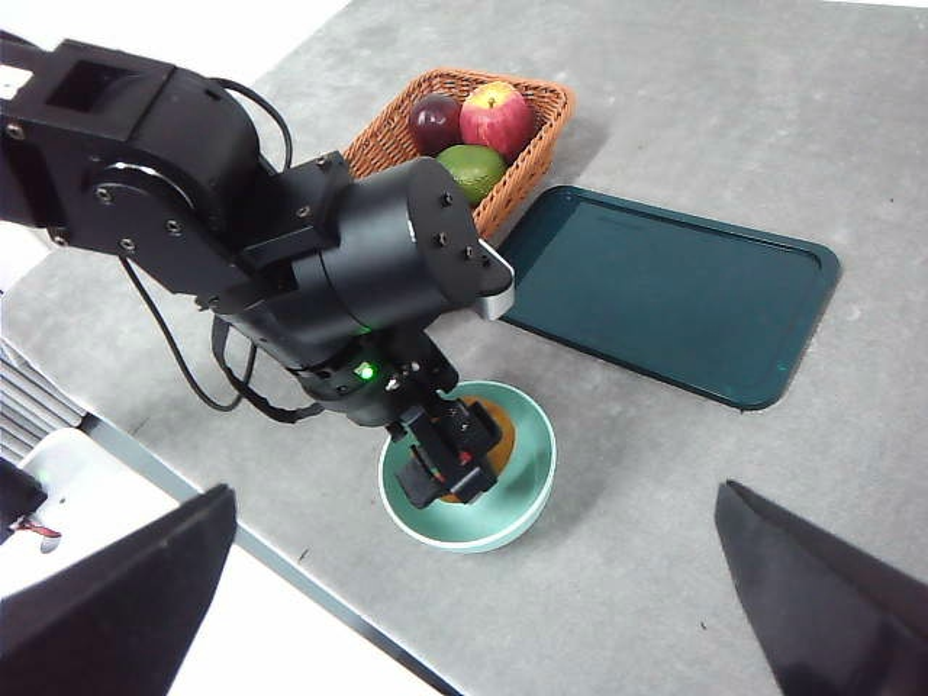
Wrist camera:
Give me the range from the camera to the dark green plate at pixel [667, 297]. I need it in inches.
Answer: 20.9in
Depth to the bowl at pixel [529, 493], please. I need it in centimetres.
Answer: 43.3cm
